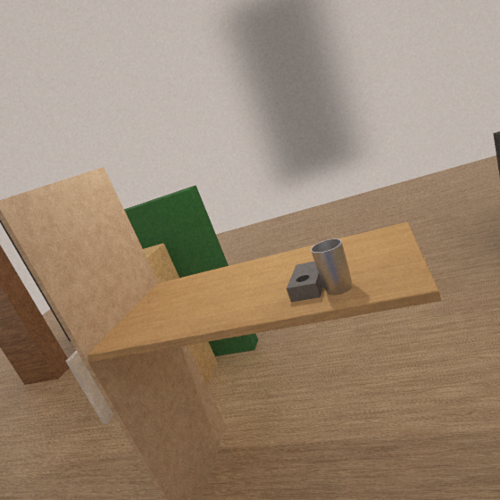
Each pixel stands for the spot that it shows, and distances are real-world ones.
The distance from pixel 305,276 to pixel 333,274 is 12.5 cm.
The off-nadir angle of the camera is 73°.
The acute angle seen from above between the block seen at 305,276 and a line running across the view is 72°.
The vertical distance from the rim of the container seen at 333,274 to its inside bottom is 13.1 cm.
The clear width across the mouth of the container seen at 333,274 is 8.4 cm.
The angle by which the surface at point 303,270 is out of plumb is 89°.
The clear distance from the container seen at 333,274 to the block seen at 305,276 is 0.9 cm.
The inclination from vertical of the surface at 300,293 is 0°.
